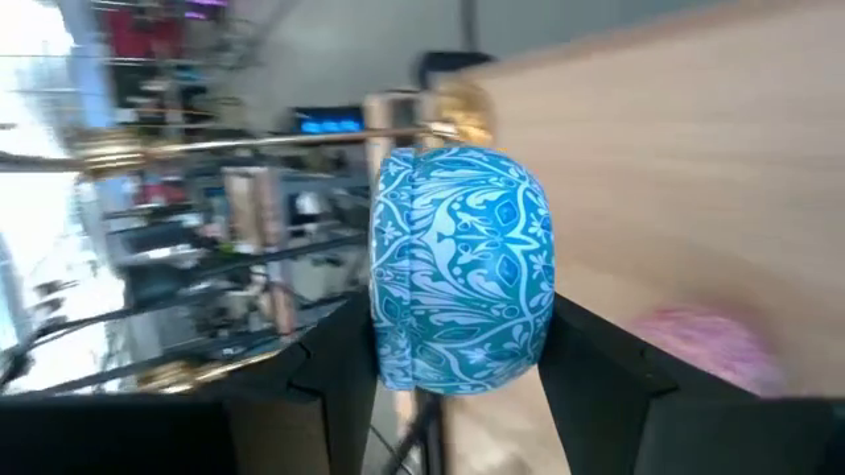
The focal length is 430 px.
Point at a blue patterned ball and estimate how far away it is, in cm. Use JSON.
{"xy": [462, 244], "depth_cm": 8.4}
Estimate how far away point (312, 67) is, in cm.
341.9
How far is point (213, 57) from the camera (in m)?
4.798
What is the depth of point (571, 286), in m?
0.269
